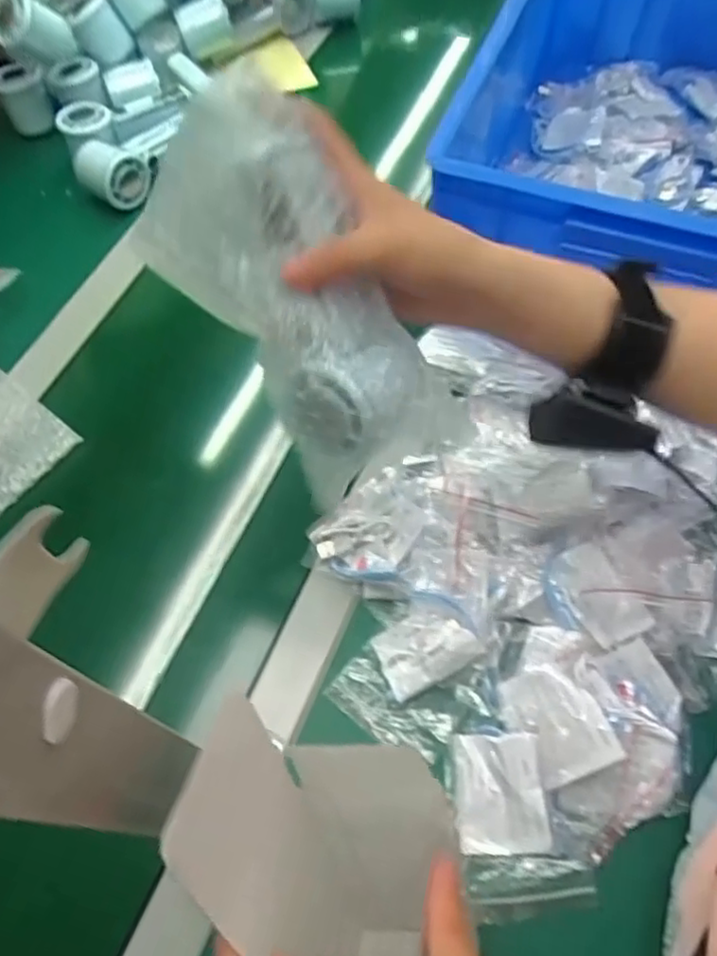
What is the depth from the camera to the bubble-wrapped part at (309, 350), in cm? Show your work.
Edges: (192, 96), (409, 451)
Actual size parallel to the image plane: about 20.6 cm
Apparent size = sqrt((409 - 192)^2 + (451 - 96)^2) = 416 px
Focal length: about 680 px
Distance = focal length * actual size / apparent size = 680 * 20.6 / 416 = 33.7 cm
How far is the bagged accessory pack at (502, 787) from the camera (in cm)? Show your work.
Edges: (503, 734), (503, 856)
Actual size parallel to the image plane: about 7.7 cm
Apparent size = 856 - 734 = 122 px
Distance = focal length * actual size / apparent size = 680 * 7.7 / 122 = 42.9 cm
